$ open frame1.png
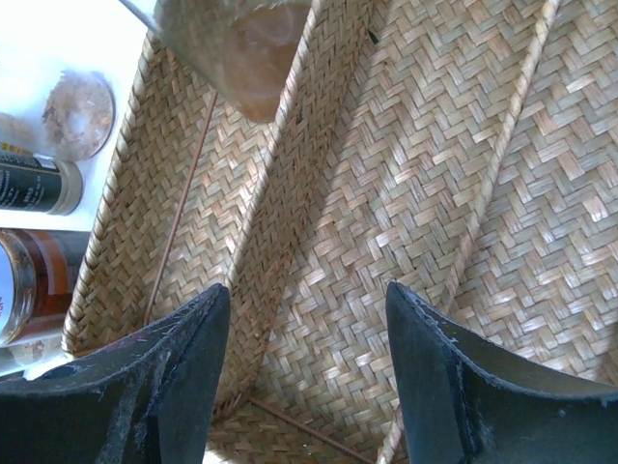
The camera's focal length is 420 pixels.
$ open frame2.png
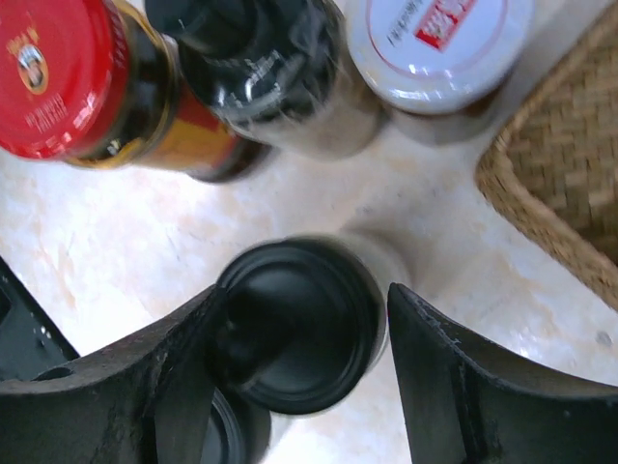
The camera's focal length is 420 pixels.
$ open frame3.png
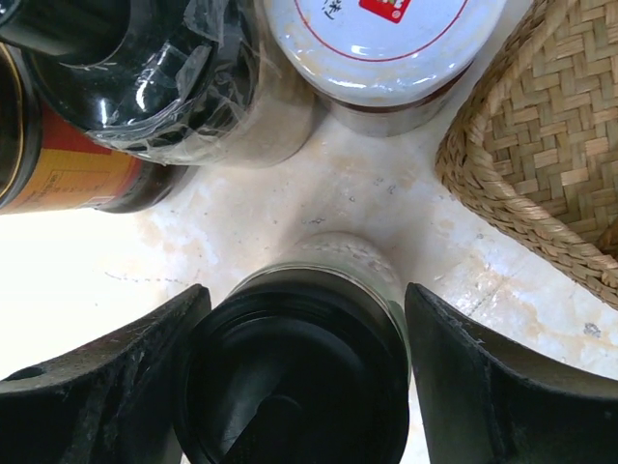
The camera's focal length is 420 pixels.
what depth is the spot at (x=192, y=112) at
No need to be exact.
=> 10 cm
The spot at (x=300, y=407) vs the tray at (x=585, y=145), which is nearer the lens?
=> the spot at (x=300, y=407)
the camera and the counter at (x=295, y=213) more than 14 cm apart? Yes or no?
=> yes
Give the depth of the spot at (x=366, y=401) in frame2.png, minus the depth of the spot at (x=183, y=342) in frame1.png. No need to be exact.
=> 15 cm
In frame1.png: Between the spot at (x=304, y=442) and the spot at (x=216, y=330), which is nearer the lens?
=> the spot at (x=216, y=330)
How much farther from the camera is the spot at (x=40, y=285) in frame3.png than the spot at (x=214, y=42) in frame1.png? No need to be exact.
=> 7 cm
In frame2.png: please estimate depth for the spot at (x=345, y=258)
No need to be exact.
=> 13 cm
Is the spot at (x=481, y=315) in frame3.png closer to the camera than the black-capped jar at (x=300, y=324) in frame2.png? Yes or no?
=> no
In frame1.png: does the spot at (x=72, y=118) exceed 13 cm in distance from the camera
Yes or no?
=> yes
